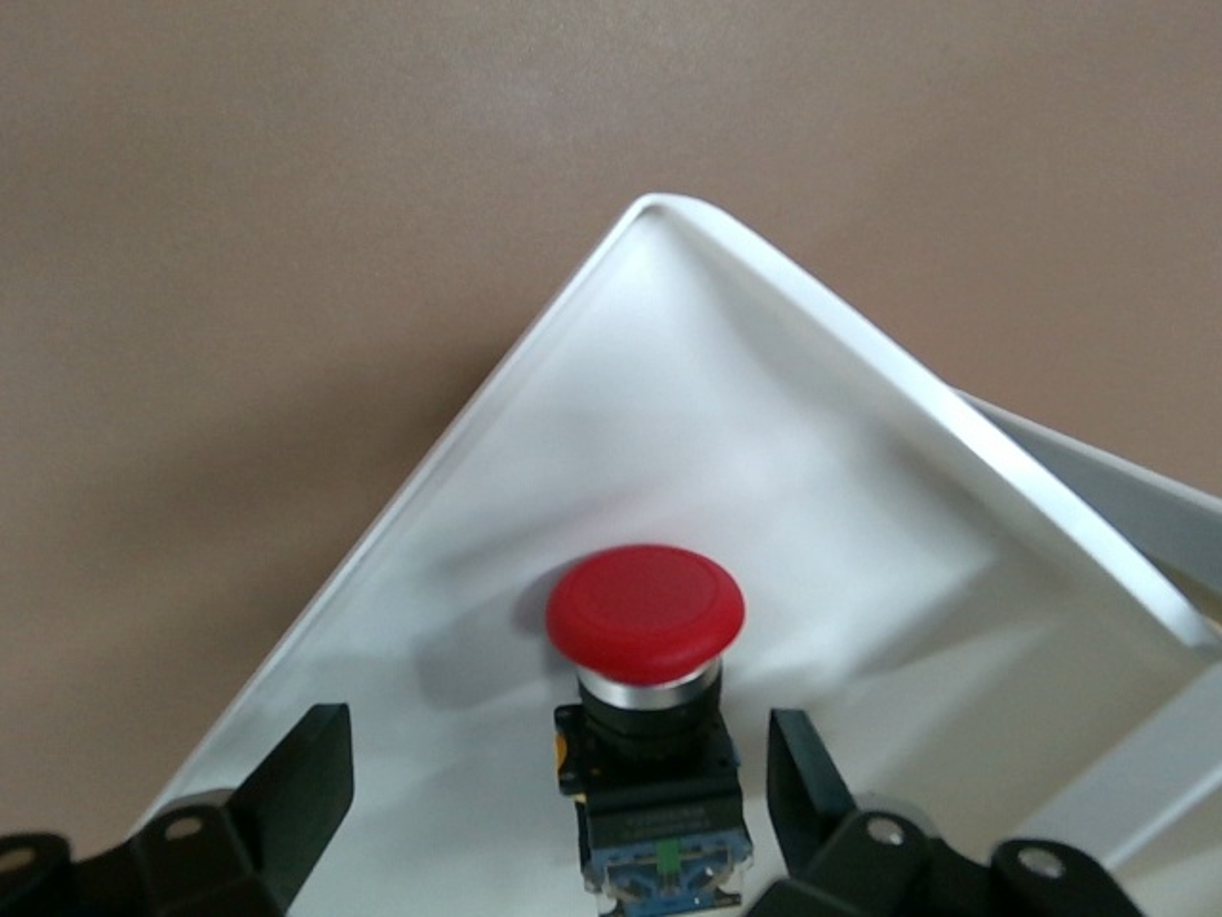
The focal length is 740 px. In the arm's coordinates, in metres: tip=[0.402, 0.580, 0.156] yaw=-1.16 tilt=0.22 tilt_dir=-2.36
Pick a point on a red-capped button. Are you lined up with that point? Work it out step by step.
Red-capped button: pixel (642, 612)
Where the gripper would land: (563, 654)
Gap right in the picture ~ 0.019 m
Gap up in the picture ~ 0.022 m
Picture right, in the arm's axes = (cos(yaw), sin(yaw)) = (cos(-1.16), sin(-1.16)) = (0.399, -0.917)
Picture up, in the arm's axes = (-sin(yaw), cos(yaw)) = (0.917, 0.399)
Move = gap right * picture right + gap up * picture up = 0.019 * (0.399, -0.917) + 0.022 * (0.917, 0.399) = (0.028, -0.009) m
New position = tip + move = (0.402, 0.580) + (0.028, -0.009) = (0.430, 0.571) m
Distance to move = sqrt(0.028**2 + (-0.009)**2) = 0.029 m
Lined up (within 0.02 m)? 0.029 >= 0.02, so no
